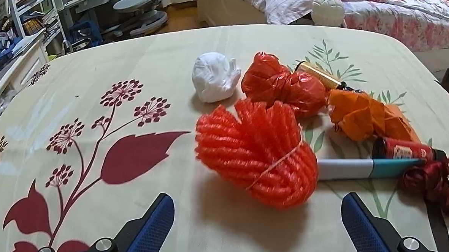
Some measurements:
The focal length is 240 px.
**Question:** If a text caption were centered exactly between the crumpled orange wrapper and the white wad, on which side of the caption would the crumpled orange wrapper be: left or right?
(1) right
(2) left
**Answer:** (1)

**Question:** Which one, the teal-and-white tube or the white wad, is not the leftmost of the two?
(1) the teal-and-white tube
(2) the white wad
**Answer:** (1)

**Question:** Would someone who claims the crumpled orange wrapper lies right of the image centre be mistaken?
(1) yes
(2) no
**Answer:** (2)

**Question:** If a photographer sorted just the white wad and the dark red rag into near and far layers, would the dark red rag go in the foreground or the background?
(1) the foreground
(2) the background
**Answer:** (1)

**Question:** If the dark red rag were in the middle of the frame, which direction, left or right, would the camera turn to put the teal-and-white tube there instead?
(1) right
(2) left
**Answer:** (2)

